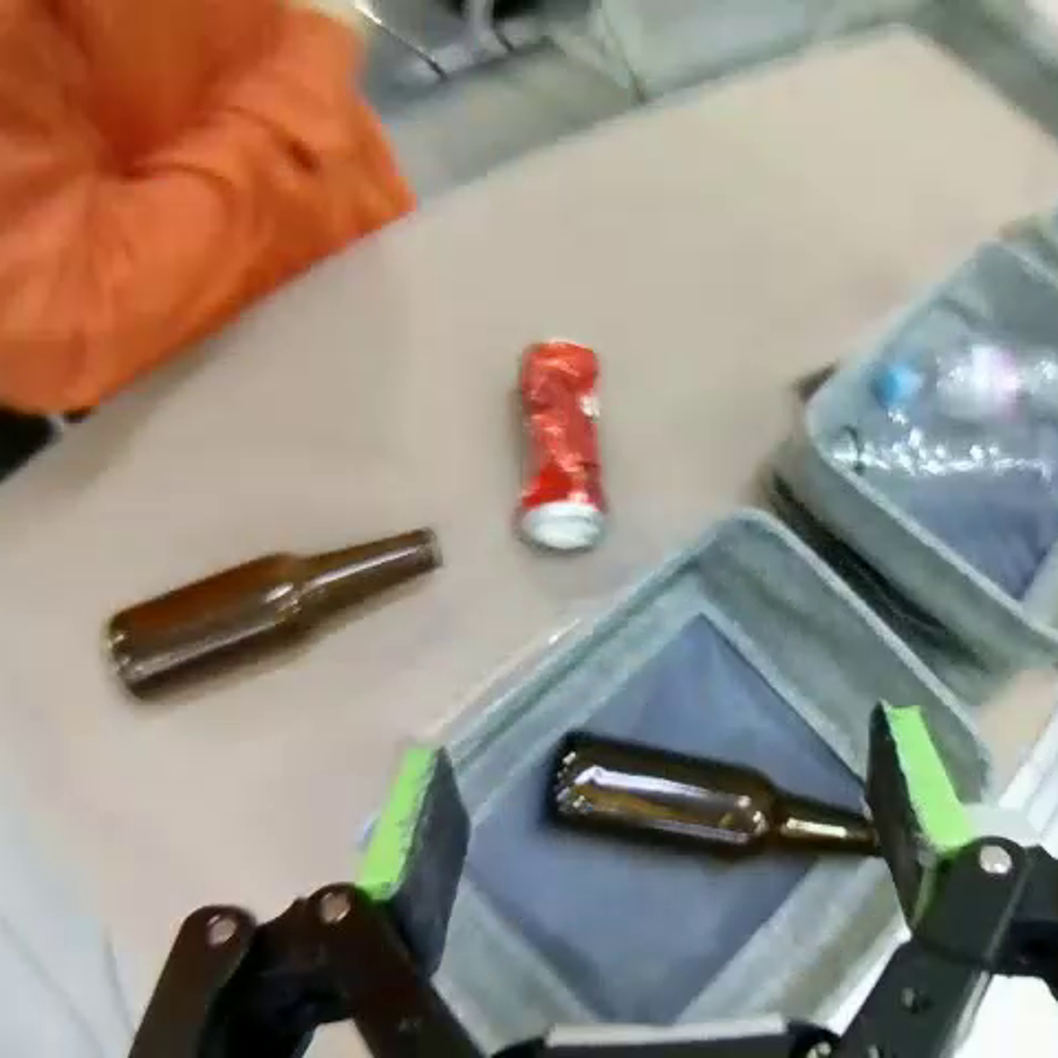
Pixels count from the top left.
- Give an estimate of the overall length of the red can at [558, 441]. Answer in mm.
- End to end, the red can at [558, 441] spans about 134 millimetres.
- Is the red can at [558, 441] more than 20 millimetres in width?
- yes
